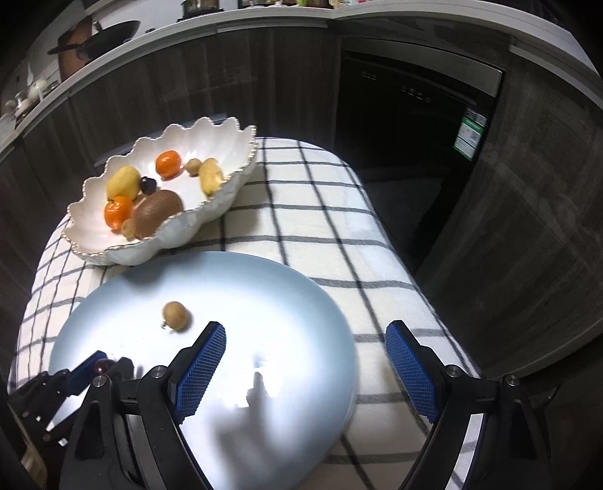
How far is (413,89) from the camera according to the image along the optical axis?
0.351 meters

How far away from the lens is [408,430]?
0.120 meters

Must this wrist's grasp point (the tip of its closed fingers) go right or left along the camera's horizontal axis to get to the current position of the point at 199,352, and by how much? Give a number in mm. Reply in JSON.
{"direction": "left", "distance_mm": 44}

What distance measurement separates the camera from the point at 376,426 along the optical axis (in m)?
0.127

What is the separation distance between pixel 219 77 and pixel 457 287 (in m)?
0.894

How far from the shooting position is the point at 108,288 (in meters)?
0.174

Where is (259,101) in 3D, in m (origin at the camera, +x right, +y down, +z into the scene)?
(-0.159, -0.550, 0.665)

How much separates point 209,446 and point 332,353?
0.385 feet

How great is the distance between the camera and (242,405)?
13.9 cm

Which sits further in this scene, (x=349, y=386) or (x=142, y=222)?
(x=142, y=222)

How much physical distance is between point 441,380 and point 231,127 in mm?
367

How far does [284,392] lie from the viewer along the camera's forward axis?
145 millimetres

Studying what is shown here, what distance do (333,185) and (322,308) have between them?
0.619 feet

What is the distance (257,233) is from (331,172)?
0.151m

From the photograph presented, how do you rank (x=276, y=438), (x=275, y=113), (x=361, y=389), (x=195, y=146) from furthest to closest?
(x=275, y=113) > (x=195, y=146) > (x=361, y=389) > (x=276, y=438)

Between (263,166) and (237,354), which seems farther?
(263,166)

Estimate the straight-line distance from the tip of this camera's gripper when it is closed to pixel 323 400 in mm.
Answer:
58

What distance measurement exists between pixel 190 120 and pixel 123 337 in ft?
2.551

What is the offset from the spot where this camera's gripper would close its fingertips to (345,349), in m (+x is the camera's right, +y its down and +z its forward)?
(0.027, 0.025, 0.019)

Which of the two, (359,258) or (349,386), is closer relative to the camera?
(349,386)

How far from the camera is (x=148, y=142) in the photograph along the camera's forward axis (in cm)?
29.8

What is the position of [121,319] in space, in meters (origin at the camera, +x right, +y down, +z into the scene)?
(-0.181, 0.060, 0.171)

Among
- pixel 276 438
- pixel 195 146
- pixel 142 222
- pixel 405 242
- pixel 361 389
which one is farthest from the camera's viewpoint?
pixel 405 242

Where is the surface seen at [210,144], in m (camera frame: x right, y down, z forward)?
(-0.150, -0.182, 0.317)

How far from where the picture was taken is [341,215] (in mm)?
263

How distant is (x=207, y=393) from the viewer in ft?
0.467

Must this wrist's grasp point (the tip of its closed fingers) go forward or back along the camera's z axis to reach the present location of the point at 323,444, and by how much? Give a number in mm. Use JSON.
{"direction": "back", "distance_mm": 21}
